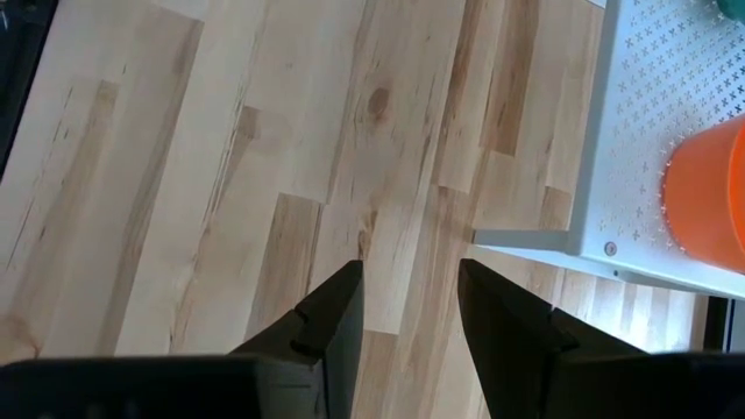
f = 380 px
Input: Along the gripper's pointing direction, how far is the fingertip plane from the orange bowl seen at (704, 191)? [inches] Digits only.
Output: 4.9
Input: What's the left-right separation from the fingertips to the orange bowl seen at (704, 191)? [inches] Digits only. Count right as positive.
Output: 7.4
